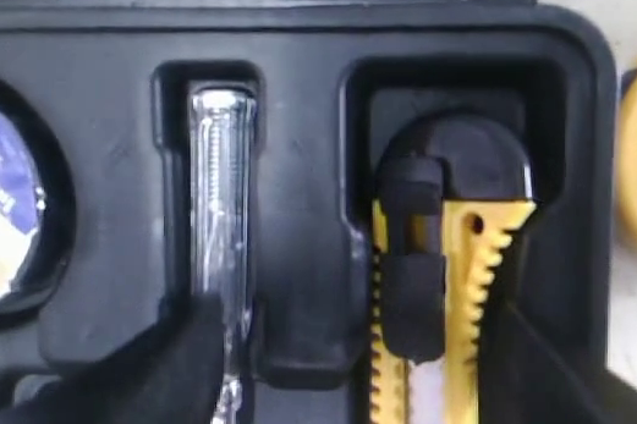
Q1. Which vertical adjustment, up or down in the camera picture, aims the jaws straight at the black toolbox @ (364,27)? Return JSON.
A1. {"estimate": "up"}

Q2. what is distance of the black toolbox to the camera
(in cm) A rough figure will do. Return JSON.
A2. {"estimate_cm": 12}

